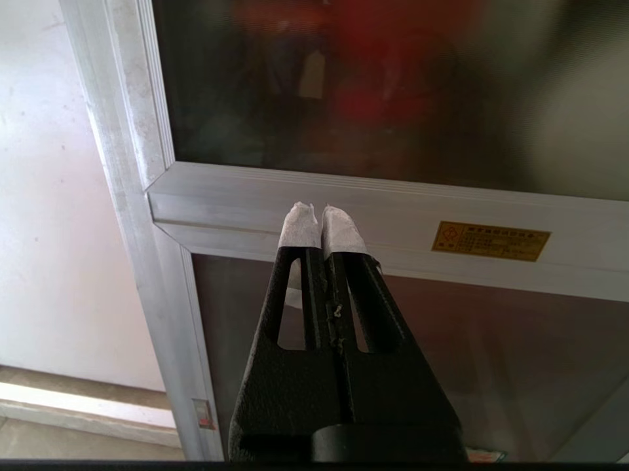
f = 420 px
What distance is the surface at (595, 178) from the camera at? I need it in cm. Roughly is fine.
33
How far away does the surface at (95, 262) sit from the point where this was shot? I need it in cm. Roughly is fine.
75
What distance is the surface at (428, 331) from the camera at? I need it in cm. Roughly is fine.
44
